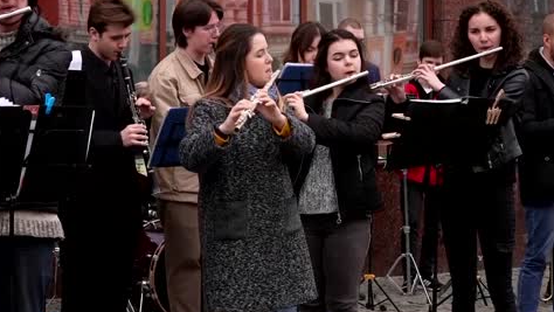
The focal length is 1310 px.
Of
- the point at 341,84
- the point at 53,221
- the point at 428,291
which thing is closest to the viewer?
the point at 53,221

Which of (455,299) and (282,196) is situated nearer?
(282,196)

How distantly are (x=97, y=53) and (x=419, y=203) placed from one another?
4.49 metres

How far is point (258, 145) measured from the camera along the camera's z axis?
5.87 m

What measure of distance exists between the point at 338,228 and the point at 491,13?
1.52 m

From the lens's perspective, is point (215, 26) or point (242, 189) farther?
point (215, 26)

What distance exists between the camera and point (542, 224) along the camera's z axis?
27.1 ft

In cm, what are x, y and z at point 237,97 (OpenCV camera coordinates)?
(-18, -27, 596)

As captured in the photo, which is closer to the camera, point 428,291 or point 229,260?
point 229,260

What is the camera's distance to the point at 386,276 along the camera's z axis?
1102cm

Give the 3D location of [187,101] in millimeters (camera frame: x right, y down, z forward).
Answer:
(-504, -310, 7369)

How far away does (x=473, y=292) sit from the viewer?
23.3 ft

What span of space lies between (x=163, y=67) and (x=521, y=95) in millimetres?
2023

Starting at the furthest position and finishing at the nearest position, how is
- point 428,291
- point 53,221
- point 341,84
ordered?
point 428,291 → point 341,84 → point 53,221

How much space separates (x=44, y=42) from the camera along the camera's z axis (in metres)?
5.54

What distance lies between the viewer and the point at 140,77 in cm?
1018

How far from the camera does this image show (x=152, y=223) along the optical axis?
28.7ft

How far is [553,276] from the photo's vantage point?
972 centimetres

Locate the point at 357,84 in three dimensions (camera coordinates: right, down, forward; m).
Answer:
(0.41, -0.37, 6.80)

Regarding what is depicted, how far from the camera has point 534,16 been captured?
41.3 ft

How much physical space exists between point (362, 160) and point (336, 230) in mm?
390

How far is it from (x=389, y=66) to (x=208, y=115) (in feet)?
19.9

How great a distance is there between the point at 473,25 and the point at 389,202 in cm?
408
